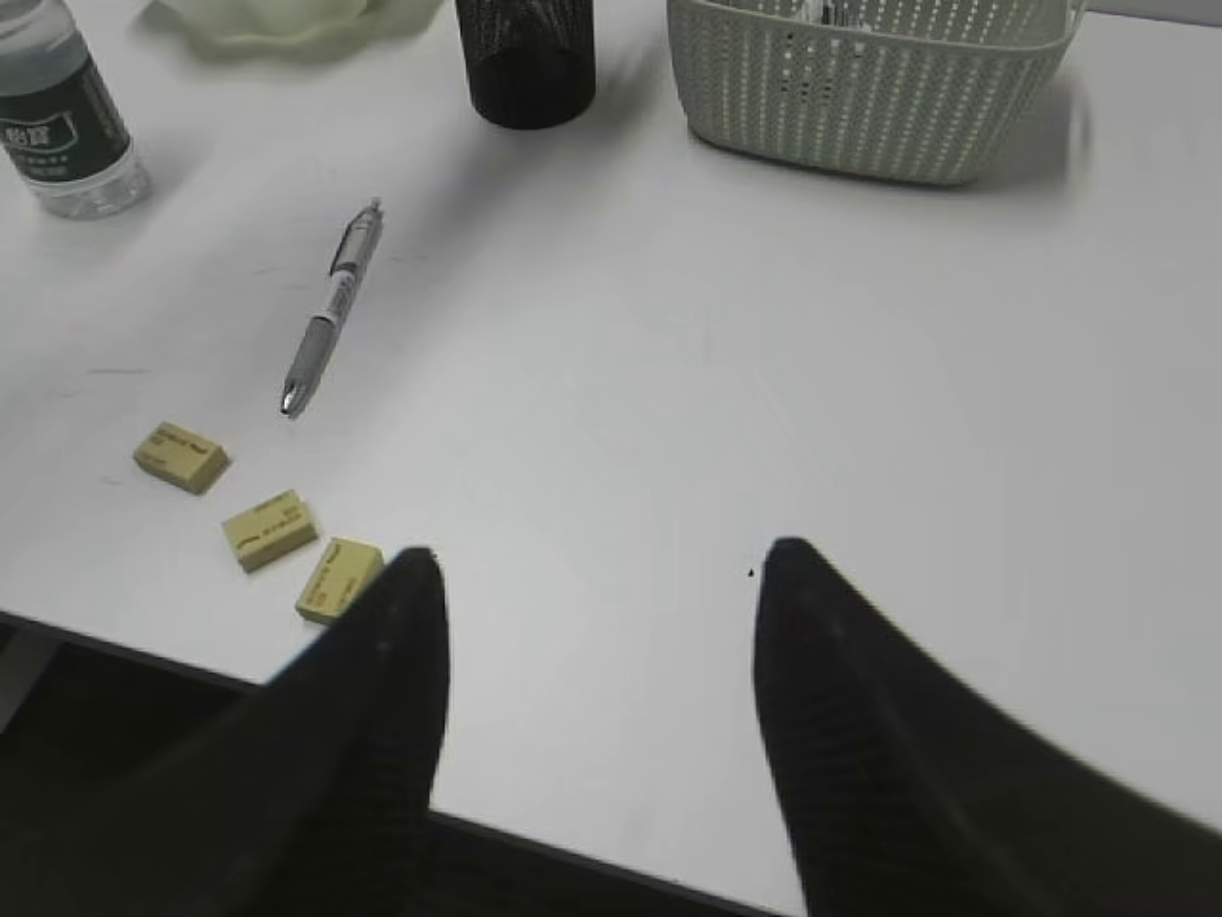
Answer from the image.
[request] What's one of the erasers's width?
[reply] About 22 millimeters
